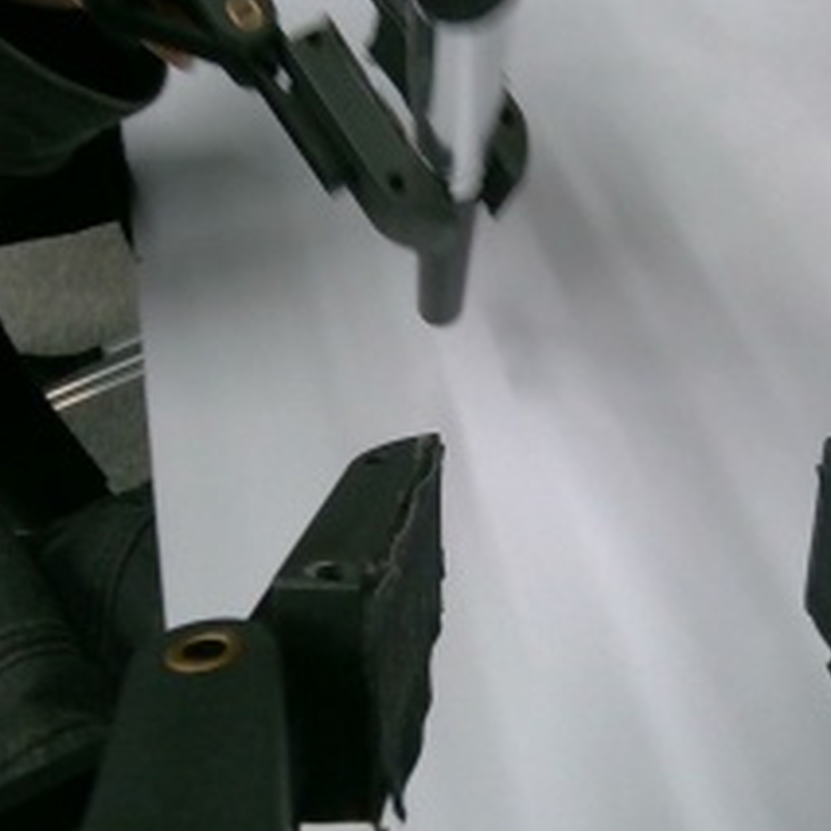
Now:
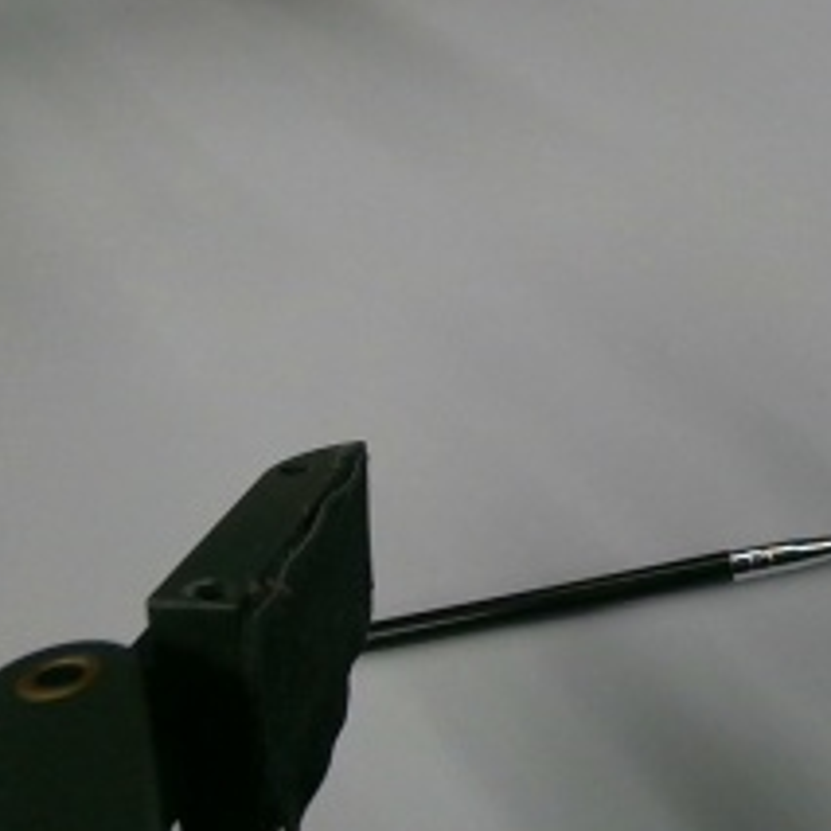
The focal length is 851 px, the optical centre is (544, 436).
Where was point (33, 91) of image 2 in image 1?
[614, 281]
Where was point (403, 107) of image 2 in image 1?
out of view
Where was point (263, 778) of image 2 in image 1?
on the gripper
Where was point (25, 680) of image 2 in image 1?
on the gripper
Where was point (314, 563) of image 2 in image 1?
on the gripper
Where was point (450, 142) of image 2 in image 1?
out of view
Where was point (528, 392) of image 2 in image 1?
out of view
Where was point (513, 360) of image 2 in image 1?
out of view
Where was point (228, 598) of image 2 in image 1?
on the gripper
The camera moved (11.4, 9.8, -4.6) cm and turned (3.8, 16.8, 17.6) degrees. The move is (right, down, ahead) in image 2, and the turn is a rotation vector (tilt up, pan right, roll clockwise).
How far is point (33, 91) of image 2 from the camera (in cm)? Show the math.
In image 1: (614, 281)
Lens distortion: small
With the camera's turn undone = (614, 281) rotated by (-3.8, -16.8, -17.6) degrees = (323, 360)
Parallax in x = 323 − 33 = 290 px
Pixels from centre = 323 − 544 = -221 px
Depth = (focal length × move right − pixels from centre × move ahead) ÷ parallax = (851 × 11.4 − (-221) × (-4.6)) ÷ 290 = (9701.4 − 1016.6) ÷ 290 = 8684.8 ÷ 290 = 29.9 cm
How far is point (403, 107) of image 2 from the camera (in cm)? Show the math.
In image 1: out of view, so can't triangulate
Estimated depth ≈ 25.7 cm
